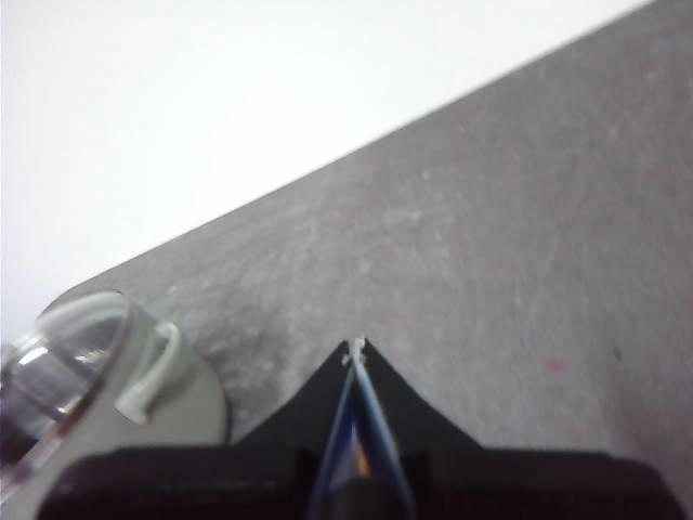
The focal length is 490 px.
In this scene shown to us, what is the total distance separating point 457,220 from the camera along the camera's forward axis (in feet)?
1.64

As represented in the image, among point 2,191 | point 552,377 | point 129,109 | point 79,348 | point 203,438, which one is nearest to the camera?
point 552,377

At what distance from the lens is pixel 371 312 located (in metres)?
0.46

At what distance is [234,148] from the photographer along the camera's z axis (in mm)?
824

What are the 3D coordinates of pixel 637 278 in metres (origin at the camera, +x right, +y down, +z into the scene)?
(0.193, 0.014, 0.336)

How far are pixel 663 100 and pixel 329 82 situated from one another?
448mm

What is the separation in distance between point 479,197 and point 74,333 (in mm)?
414

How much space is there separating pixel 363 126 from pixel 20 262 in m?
0.77

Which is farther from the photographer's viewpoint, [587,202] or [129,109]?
[129,109]

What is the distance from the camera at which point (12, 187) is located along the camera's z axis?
895 mm

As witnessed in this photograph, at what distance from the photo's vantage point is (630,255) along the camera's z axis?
0.35m

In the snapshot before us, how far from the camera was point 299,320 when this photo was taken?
51.1 centimetres

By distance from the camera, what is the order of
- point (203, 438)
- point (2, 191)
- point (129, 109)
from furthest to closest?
1. point (2, 191)
2. point (129, 109)
3. point (203, 438)

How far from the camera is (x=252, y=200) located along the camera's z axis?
0.87m

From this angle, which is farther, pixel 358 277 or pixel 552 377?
pixel 358 277

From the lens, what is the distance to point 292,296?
0.55m

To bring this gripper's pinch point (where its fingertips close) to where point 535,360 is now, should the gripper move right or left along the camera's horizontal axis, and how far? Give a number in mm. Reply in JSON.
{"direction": "right", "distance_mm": 121}

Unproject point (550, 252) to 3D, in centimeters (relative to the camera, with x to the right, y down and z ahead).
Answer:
(15.9, -0.5, 39.7)

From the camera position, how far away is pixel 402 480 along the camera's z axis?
0.07 meters

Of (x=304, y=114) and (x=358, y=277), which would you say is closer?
(x=358, y=277)

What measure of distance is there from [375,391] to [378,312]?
1.170 feet

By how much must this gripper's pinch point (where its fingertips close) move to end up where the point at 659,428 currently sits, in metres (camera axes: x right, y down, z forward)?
(0.162, 0.064, 0.127)

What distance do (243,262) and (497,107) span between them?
1.330ft

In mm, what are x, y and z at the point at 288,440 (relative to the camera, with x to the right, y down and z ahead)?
(-11, 29, 79)

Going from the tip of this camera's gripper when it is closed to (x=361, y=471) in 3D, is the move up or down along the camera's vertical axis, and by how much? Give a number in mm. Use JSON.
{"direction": "down", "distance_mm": 37}

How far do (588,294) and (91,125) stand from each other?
31.44 inches

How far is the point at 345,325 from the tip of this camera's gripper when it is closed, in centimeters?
33.1
